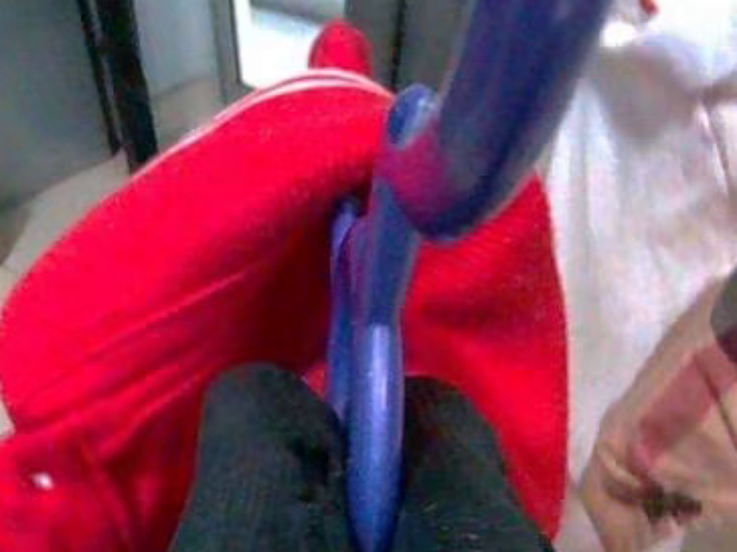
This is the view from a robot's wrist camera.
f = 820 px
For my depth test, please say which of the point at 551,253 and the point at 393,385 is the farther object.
The point at 551,253.
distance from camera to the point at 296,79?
4.8 in.
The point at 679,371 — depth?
11.7 in.
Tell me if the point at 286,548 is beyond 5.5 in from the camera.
No.
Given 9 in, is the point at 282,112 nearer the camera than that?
Yes.
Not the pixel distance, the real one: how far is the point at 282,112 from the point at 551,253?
2.0 in.
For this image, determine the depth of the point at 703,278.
13.9 in.
